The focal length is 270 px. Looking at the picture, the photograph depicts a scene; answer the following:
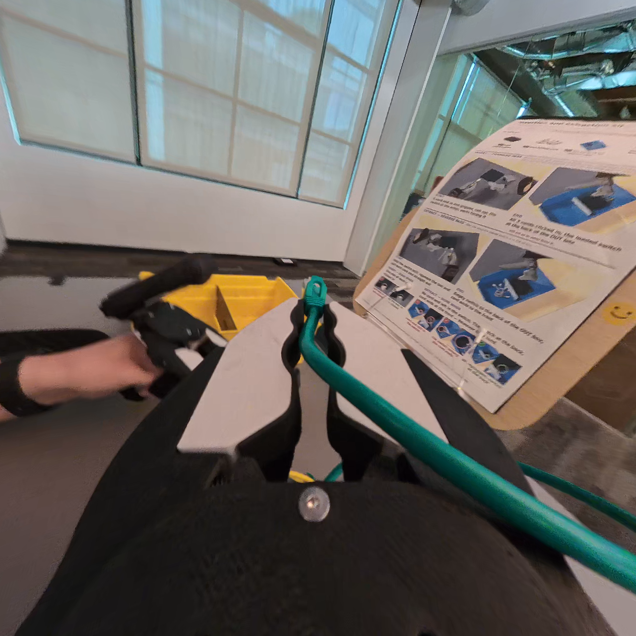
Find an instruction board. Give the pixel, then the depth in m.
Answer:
(499, 261), 0.363 m

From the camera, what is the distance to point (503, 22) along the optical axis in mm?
2237

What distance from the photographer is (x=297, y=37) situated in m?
2.409

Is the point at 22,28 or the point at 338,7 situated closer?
the point at 22,28

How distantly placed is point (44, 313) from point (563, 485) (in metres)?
0.733

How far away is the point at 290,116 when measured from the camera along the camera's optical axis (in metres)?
2.695

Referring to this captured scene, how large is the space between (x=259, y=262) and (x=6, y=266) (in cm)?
198.0

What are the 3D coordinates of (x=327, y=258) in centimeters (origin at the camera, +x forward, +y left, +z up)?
(373.6, -13.2, 83.3)

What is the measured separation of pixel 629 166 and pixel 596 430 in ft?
7.948

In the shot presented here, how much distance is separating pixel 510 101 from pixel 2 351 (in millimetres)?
6019

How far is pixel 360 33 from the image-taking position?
2.640m

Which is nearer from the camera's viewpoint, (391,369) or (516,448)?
(391,369)

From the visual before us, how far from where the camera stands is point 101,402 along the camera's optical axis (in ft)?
1.192

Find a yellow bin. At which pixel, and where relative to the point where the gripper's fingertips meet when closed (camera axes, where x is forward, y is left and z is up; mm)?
(247, 299), offset (476, 162, 36)

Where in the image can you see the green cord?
(447, 461)

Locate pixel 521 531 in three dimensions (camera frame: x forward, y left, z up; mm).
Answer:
(50, -39, -40)

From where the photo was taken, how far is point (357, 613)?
0.126 feet

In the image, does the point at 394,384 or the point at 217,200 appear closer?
the point at 394,384

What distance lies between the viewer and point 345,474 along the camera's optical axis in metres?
0.341

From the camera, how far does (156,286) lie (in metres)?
0.269
